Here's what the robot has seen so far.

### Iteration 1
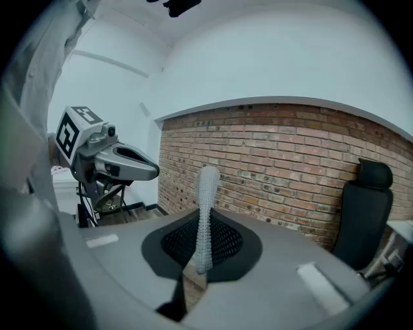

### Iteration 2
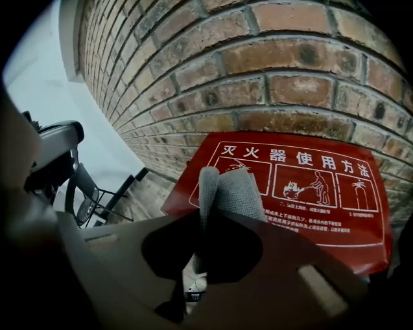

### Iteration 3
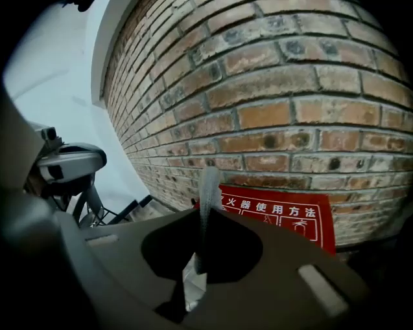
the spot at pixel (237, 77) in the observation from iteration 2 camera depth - 12.9 cm
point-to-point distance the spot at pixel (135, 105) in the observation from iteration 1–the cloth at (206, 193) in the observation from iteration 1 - 163.7 cm
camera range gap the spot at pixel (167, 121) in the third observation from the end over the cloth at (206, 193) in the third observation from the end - 117.9 cm
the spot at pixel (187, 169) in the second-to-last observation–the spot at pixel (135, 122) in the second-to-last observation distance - 47.9 cm
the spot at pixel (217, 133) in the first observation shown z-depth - 82.7 cm
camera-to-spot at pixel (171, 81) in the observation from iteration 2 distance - 18.3 cm
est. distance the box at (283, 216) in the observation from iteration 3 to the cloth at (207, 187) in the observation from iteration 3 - 19.9 cm
